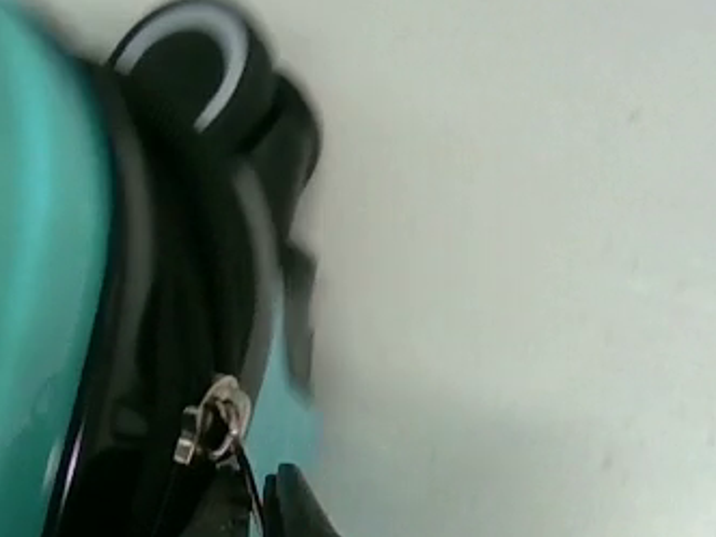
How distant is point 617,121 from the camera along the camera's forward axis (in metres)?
0.271

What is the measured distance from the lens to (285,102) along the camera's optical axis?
0.261 meters

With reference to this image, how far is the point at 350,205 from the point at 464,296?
0.048 metres

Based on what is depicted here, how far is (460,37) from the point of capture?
292 millimetres

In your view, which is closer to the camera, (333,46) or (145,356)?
(145,356)

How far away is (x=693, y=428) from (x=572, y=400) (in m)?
0.032

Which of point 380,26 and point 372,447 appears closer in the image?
point 372,447

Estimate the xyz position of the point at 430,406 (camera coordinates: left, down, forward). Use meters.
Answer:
(-0.021, 0.041, 0.250)

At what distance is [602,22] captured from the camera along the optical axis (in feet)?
0.933

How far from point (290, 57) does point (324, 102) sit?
0.076ft

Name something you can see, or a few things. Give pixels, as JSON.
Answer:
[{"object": "black wheel", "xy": [212, 61]}]

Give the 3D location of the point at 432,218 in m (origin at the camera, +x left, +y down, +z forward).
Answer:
(-0.022, -0.015, 0.271)

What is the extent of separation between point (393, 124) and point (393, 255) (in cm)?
4.6

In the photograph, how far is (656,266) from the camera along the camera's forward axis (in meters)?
0.253

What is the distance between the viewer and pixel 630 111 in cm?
27.2

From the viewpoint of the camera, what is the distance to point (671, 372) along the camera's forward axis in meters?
0.242

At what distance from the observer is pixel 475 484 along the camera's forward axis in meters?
0.239

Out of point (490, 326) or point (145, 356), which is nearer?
point (145, 356)
